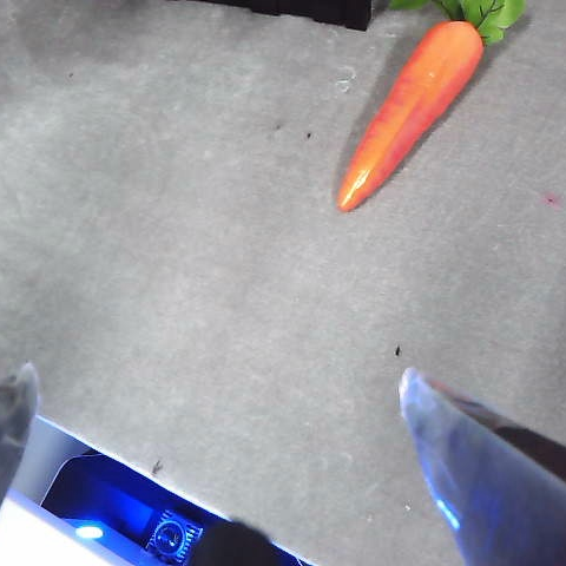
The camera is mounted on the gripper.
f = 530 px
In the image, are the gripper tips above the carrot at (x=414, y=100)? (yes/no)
No
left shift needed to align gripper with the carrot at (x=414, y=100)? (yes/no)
No
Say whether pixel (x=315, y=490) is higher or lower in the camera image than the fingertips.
Lower
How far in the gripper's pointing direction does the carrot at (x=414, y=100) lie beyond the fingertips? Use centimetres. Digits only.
24.4
